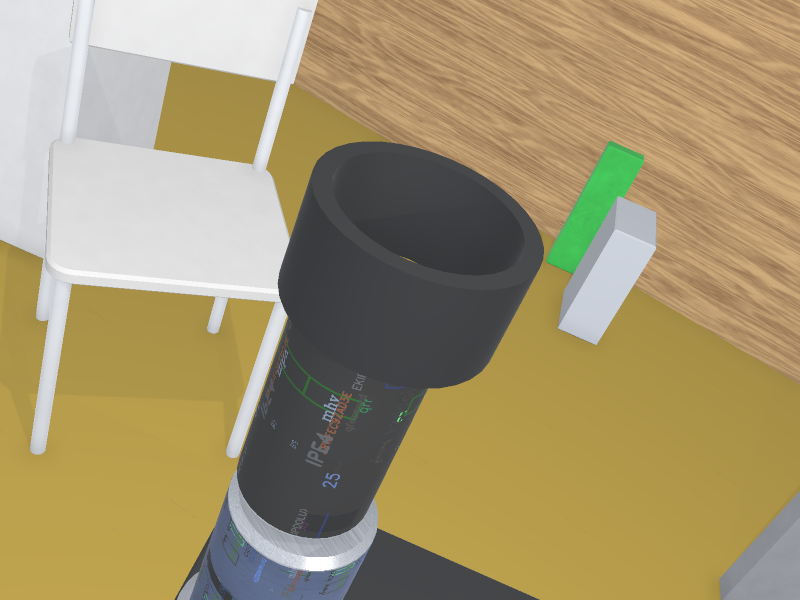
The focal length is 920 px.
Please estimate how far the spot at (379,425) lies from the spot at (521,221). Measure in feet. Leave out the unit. 0.3
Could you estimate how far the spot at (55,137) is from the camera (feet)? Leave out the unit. 6.5
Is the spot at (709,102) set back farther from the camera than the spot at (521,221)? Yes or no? Yes
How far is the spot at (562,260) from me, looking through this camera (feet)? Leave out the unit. 9.6
